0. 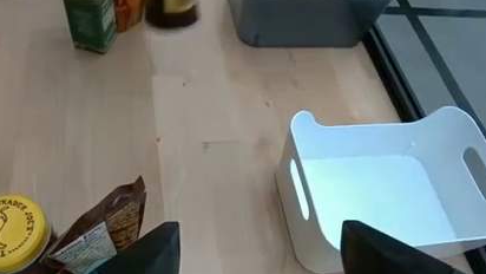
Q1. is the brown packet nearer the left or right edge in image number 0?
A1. left

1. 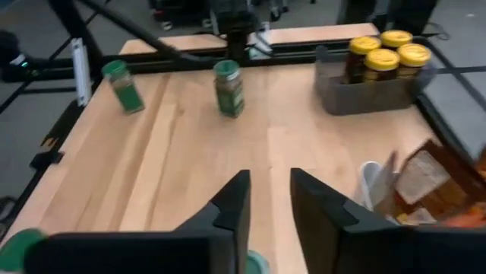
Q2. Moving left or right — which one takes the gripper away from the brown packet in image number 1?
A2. left

